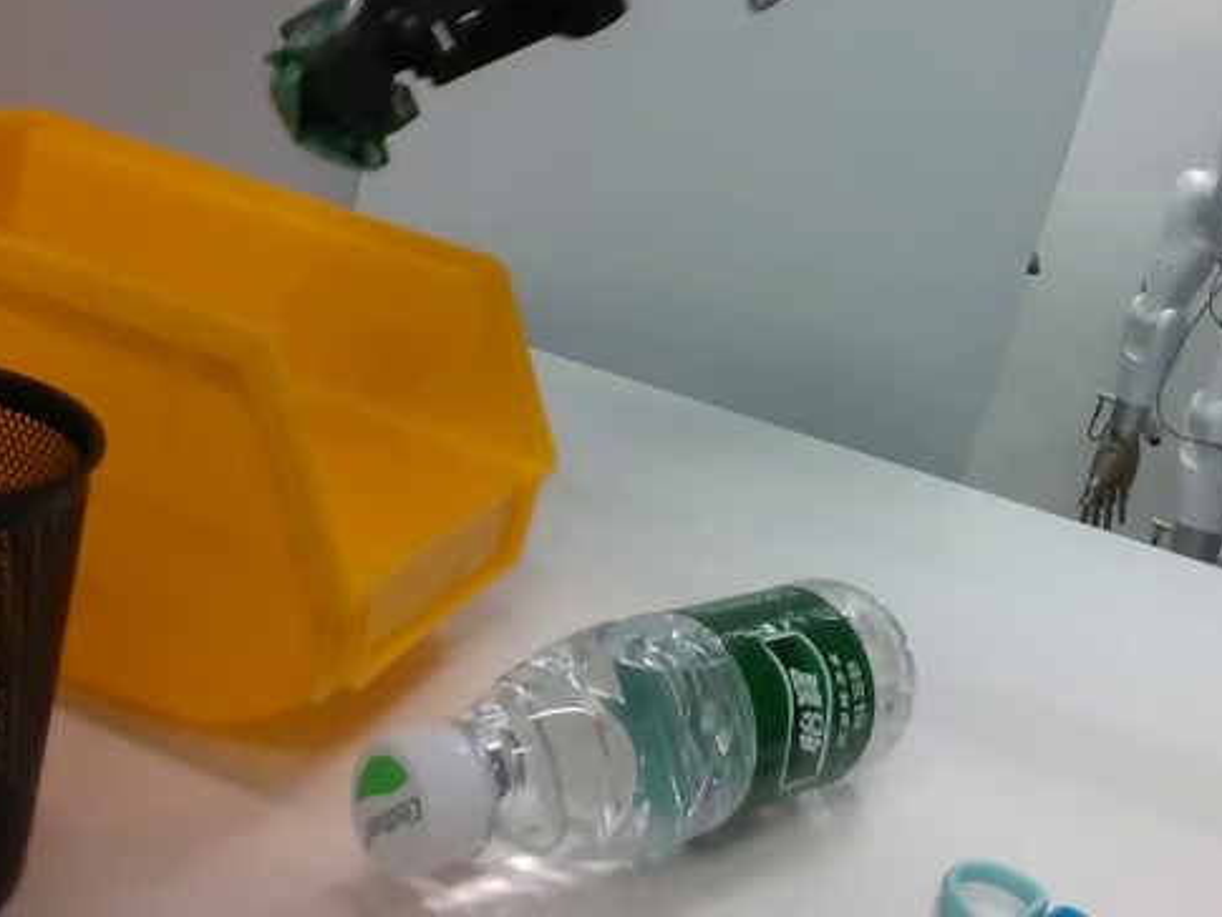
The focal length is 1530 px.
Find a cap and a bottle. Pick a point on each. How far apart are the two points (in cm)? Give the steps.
Cap: pixel (427, 797), depth: about 35.4 cm
Bottle: pixel (656, 726), depth: about 39.2 cm
Difference across the image: about 5.1 cm
Depth difference = 39.2 - 35.4 = 3.8 cm
Straight-line distance = sqrt(difference across the image^2 + depth difference^2) = sqrt(5.1^2 + 3.8^2) = 6.4 cm
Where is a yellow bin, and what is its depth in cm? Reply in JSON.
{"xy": [354, 356], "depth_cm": 51.4}
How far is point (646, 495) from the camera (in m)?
0.683
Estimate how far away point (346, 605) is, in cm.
38.9
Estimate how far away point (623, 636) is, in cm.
41.3
